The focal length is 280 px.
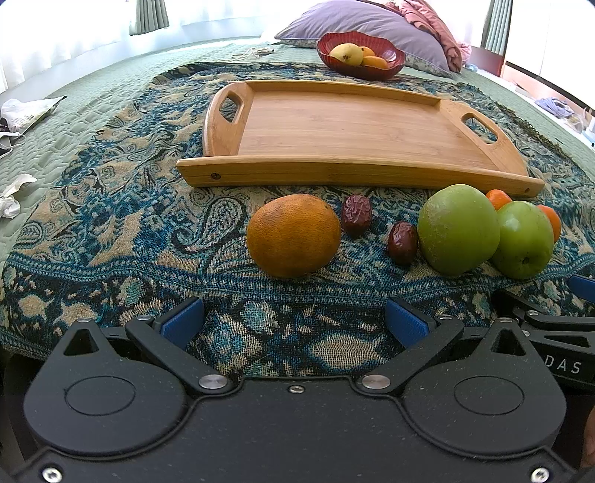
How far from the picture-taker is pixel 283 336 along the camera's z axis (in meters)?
0.131

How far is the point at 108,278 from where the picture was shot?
0.150 m

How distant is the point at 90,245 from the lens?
0.170 m

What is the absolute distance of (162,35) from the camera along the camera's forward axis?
1.299m

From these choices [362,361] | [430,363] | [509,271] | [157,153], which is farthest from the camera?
[157,153]

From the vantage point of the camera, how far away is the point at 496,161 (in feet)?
0.864

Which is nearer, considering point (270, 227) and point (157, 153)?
point (270, 227)

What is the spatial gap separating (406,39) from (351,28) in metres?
0.203

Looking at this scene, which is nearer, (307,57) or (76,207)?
(76,207)

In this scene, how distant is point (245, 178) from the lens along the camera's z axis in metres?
0.211

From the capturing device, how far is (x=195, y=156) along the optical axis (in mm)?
254

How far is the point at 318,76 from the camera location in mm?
477

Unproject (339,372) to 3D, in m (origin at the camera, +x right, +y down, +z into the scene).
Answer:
(0.021, 0.066, 0.119)

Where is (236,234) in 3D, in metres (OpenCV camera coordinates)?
(-0.038, 0.001, 0.178)

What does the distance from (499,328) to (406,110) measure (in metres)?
0.372

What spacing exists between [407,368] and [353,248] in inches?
4.46

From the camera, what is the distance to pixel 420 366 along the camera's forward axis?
6.3 centimetres

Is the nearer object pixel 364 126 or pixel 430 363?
pixel 430 363

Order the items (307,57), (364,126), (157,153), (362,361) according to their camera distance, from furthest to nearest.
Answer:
1. (307,57)
2. (364,126)
3. (157,153)
4. (362,361)

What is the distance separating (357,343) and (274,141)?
0.666 feet

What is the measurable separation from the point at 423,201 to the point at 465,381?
0.183 m

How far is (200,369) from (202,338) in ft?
0.226

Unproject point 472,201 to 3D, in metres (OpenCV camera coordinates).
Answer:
(0.104, -0.019, 0.139)
